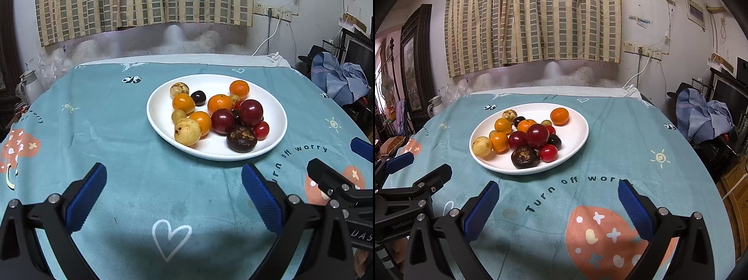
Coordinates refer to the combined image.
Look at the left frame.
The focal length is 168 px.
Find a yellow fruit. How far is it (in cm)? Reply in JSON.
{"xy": [187, 131], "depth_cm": 20.8}
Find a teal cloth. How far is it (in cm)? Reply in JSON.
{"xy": [108, 134], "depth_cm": 27.5}
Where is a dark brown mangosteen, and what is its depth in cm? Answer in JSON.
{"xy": [242, 139], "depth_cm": 21.9}
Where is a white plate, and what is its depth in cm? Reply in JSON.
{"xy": [277, 112], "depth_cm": 27.4}
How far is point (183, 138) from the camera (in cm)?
20.8
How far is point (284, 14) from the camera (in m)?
0.85
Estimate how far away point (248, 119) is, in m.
0.23
